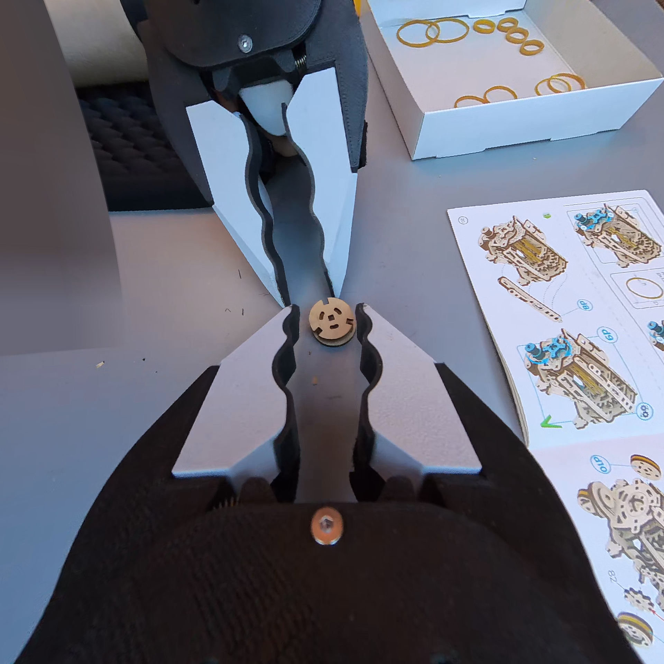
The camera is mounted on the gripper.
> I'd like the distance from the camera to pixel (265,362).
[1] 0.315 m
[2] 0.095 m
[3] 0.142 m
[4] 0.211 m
2
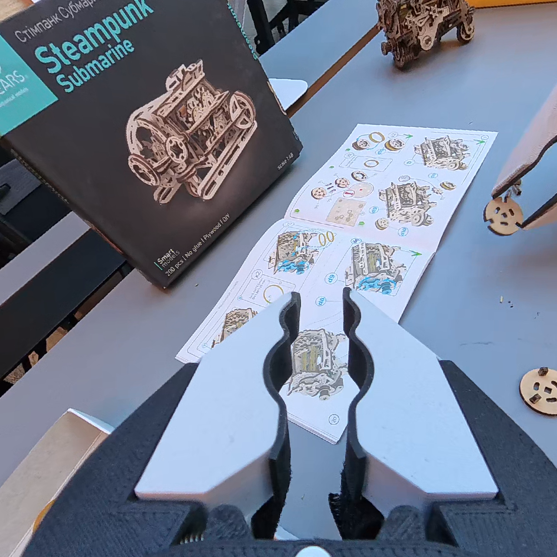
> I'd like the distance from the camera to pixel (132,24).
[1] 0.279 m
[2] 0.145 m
1
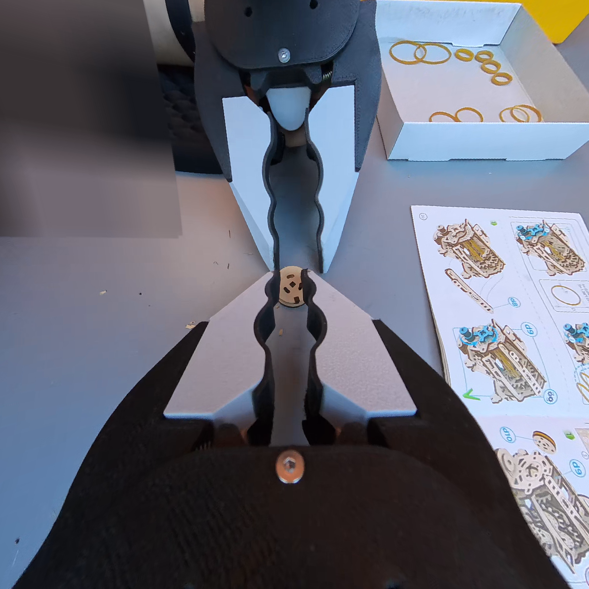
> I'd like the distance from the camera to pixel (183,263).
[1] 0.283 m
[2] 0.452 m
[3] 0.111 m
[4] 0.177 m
4
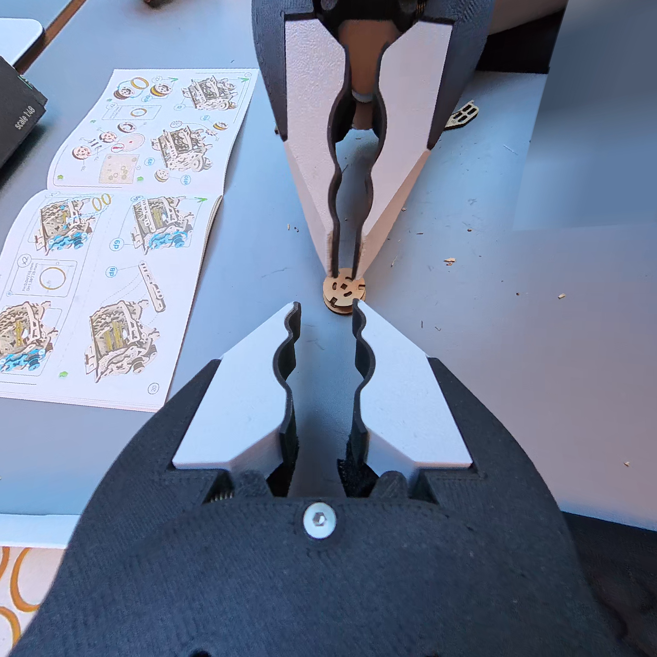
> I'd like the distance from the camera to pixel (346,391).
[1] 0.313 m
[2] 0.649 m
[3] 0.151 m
3
